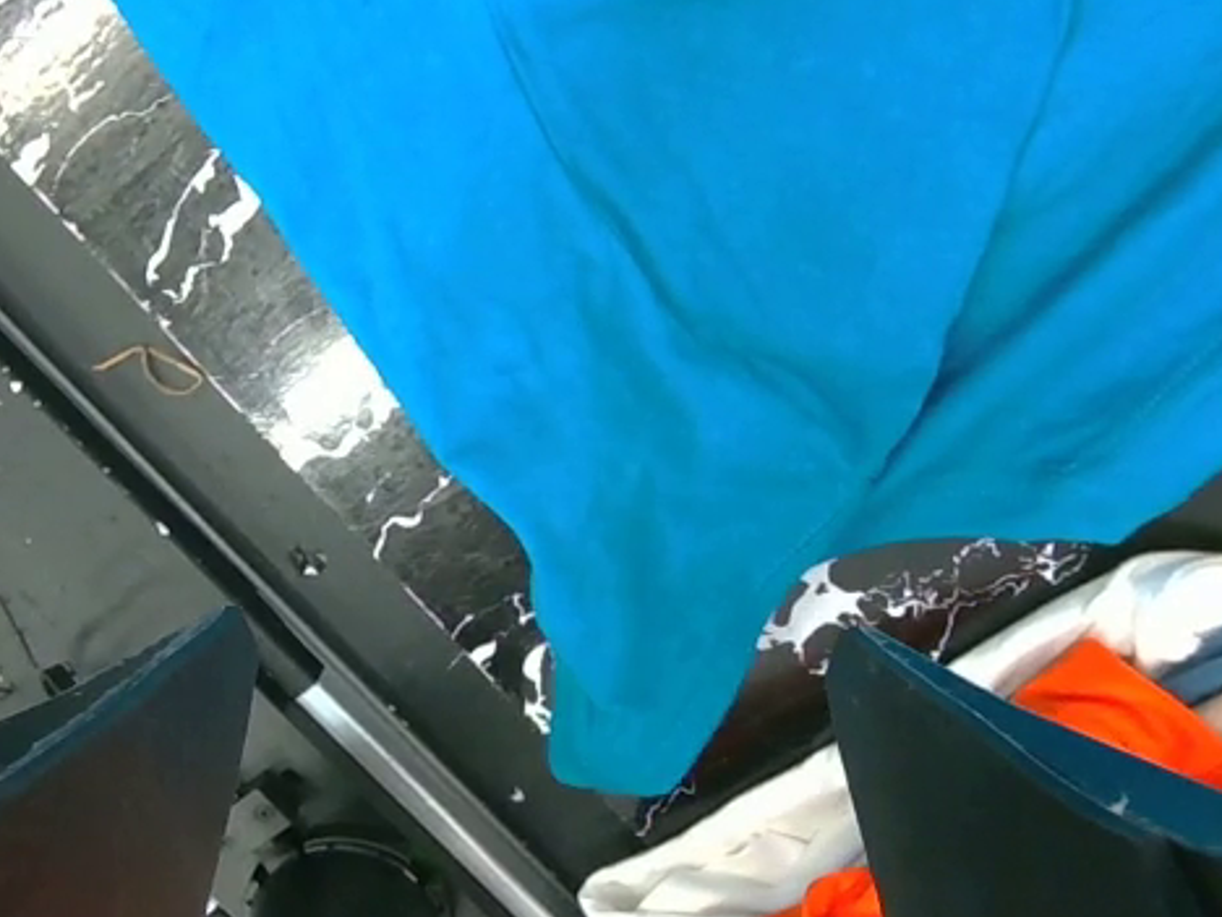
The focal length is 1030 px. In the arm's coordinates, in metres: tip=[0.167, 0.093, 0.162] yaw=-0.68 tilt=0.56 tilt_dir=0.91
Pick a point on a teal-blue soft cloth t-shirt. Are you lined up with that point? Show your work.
Teal-blue soft cloth t-shirt: pixel (776, 225)
Spot straight below the gripper: (545, 428)
Offset right in the image ≈ 0.062 m
Offset up in the image ≈ 0.052 m
Image right, in the arm's axes = (cos(yaw), sin(yaw)) = (cos(-0.68), sin(-0.68)) = (0.778, -0.629)
Image up, in the arm's axes = (-sin(yaw), cos(yaw)) = (0.629, 0.778)
Move = offset right · image right + offset up · image up = 0.062 · (0.778, -0.629) + 0.052 · (0.629, 0.778) = (0.081, 0.001) m
New position = tip + move = (0.167, 0.093) + (0.081, 0.001) = (0.248, 0.094) m
Length of the move = √(0.081² + 0.001²) = 0.081 m
Lined up (within 0.02 m)? 0.081 ≥ 0.02, so no
